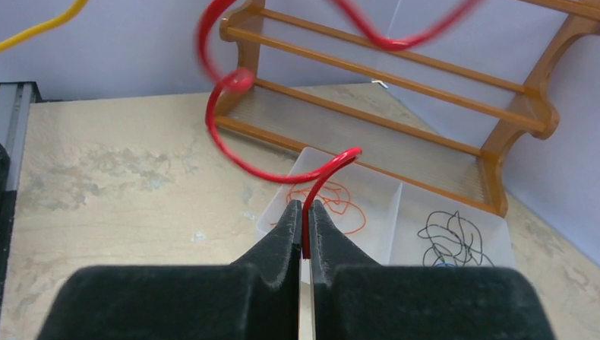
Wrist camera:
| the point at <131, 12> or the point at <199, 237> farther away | point at <131, 12> |
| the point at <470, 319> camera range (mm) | 31 |
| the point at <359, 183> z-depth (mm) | 484 |
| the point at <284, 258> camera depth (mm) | 83 |
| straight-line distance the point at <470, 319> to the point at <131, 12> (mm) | 666 |
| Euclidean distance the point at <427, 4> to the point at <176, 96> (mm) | 559 |
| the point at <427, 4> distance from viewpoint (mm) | 703 |
